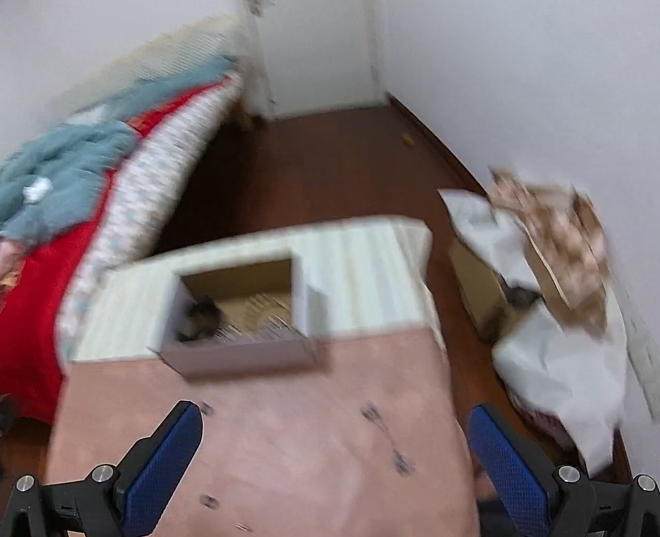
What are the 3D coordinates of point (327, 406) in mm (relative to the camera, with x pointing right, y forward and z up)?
(-3, 327, -148)

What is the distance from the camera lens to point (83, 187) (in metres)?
0.653

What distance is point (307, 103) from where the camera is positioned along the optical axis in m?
2.225

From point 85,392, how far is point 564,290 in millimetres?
943

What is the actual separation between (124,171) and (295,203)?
75.7cm

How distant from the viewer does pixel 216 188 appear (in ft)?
5.333

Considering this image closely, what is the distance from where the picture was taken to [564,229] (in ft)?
2.008

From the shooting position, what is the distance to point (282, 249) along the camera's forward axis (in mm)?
512

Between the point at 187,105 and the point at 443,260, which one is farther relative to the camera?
the point at 187,105

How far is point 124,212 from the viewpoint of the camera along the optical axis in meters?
0.672

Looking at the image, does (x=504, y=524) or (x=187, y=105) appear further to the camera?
(x=187, y=105)

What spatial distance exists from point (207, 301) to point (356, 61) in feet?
7.429

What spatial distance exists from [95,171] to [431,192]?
1.282m

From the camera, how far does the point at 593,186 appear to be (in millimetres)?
573

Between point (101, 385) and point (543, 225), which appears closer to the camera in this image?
point (101, 385)

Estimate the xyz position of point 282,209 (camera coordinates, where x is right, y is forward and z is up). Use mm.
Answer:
(-208, 1381, 258)

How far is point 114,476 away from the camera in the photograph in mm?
55
